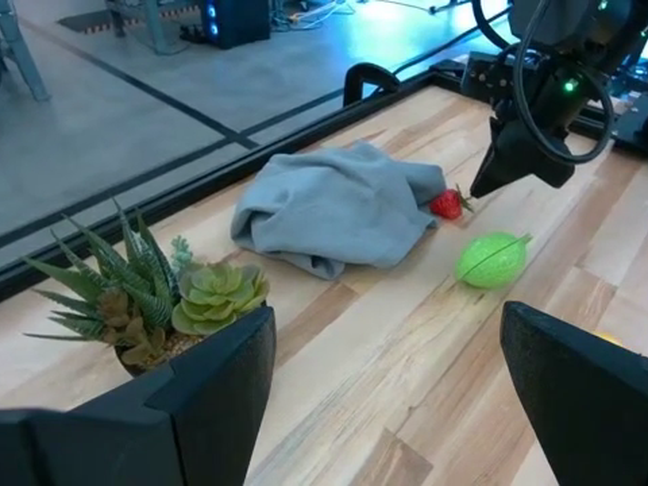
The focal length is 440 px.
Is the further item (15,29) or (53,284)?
(15,29)

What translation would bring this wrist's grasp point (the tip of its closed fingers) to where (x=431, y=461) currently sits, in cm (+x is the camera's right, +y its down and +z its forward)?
(5.7, 12.7, 18.1)

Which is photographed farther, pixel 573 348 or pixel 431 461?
pixel 431 461

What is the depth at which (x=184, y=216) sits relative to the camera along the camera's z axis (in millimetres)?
485

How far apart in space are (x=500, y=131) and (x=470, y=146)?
25.0 centimetres

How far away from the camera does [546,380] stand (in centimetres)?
8.3

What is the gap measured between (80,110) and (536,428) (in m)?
3.039

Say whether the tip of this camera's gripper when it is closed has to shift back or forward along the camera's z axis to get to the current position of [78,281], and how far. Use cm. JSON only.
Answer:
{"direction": "forward", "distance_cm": 17.3}

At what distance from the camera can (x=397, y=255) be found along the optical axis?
0.400 meters

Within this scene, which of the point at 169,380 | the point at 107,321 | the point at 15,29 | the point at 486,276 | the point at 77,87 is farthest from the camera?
the point at 77,87

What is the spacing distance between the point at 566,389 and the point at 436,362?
28.4 cm

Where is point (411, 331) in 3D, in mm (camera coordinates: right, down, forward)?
(75, 76, 370)

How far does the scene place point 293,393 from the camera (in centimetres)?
32.8

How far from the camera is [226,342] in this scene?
84 mm

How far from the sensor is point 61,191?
2.019 meters

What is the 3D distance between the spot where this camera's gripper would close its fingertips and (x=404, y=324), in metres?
0.277

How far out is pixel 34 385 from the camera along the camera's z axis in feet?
1.097

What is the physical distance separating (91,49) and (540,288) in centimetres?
383.3

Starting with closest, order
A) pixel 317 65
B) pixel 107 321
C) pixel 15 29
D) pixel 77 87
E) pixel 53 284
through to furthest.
pixel 107 321 → pixel 53 284 → pixel 15 29 → pixel 77 87 → pixel 317 65

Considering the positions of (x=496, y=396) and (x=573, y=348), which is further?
(x=496, y=396)

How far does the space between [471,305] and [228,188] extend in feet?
1.002

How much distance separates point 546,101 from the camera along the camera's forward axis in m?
0.355

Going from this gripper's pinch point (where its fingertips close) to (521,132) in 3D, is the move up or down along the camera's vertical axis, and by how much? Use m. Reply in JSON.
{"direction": "up", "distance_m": 0.108}

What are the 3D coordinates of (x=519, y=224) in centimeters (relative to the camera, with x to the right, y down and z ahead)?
(22.0, -2.0, 48.1)

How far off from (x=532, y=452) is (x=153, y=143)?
7.823 feet

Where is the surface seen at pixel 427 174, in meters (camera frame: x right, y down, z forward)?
(0.115, -0.075, 0.479)

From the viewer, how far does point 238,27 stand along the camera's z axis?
11.077ft
